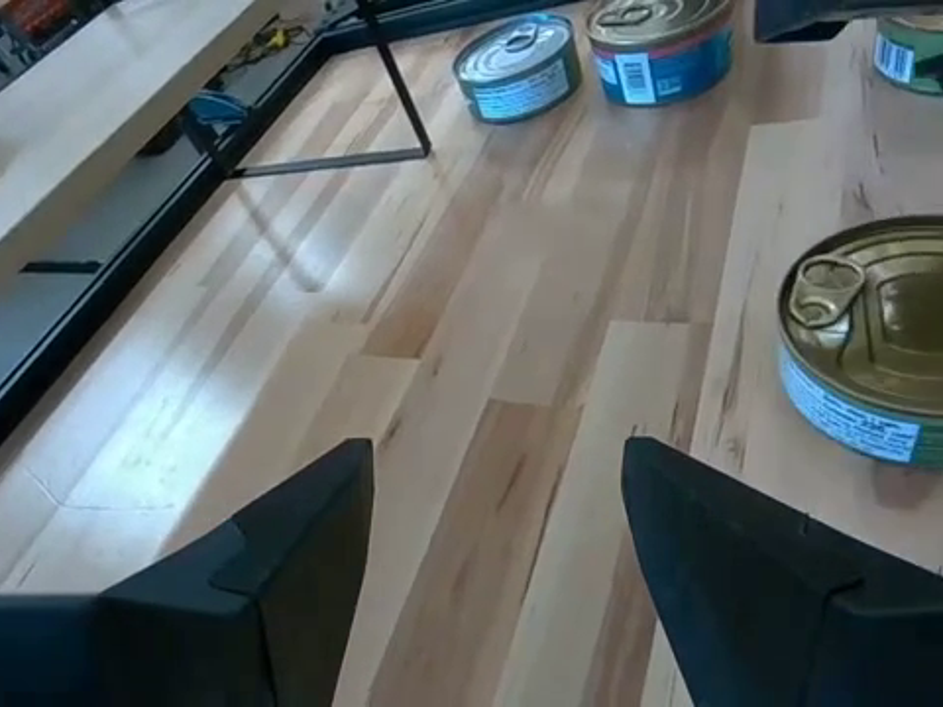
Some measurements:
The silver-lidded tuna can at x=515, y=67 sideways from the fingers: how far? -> Right 3.2 cm
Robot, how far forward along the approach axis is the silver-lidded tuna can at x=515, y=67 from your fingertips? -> Approx. 35.5 cm
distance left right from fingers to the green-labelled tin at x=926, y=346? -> Right 13.2 cm
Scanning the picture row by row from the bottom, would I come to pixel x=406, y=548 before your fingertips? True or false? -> True
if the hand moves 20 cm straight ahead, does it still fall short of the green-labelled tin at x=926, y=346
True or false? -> False
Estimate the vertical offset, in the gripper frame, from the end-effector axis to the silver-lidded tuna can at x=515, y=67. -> Up 9.3 cm
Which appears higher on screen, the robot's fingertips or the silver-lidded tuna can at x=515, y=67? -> The silver-lidded tuna can at x=515, y=67
